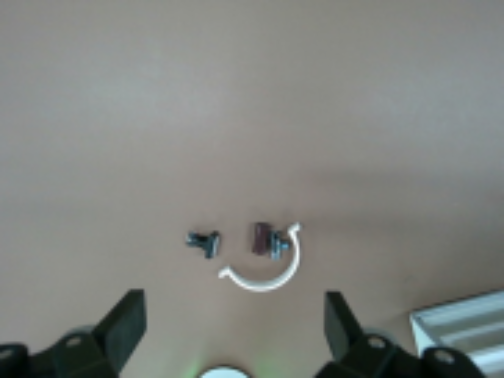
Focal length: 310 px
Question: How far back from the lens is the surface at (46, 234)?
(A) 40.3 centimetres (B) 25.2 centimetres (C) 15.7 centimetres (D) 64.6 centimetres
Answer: (D) 64.6 centimetres

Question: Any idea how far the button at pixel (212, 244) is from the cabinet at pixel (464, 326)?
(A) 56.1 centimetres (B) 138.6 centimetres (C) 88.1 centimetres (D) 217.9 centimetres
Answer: (A) 56.1 centimetres

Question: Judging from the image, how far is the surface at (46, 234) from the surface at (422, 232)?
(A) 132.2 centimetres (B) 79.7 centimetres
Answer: (B) 79.7 centimetres

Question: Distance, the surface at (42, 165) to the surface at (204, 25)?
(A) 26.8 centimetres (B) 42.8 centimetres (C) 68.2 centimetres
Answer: (B) 42.8 centimetres

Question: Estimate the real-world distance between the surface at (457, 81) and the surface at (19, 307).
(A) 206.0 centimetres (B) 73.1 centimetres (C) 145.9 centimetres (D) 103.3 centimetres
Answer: (D) 103.3 centimetres

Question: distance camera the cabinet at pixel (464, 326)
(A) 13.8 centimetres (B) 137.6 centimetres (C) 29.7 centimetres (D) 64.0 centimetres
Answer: (D) 64.0 centimetres

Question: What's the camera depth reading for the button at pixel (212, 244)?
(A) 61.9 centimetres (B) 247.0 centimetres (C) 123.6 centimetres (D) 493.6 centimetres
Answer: (A) 61.9 centimetres

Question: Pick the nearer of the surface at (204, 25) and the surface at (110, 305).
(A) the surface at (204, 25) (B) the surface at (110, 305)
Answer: (A) the surface at (204, 25)

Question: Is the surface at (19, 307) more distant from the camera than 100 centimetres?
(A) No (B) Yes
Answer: (A) No

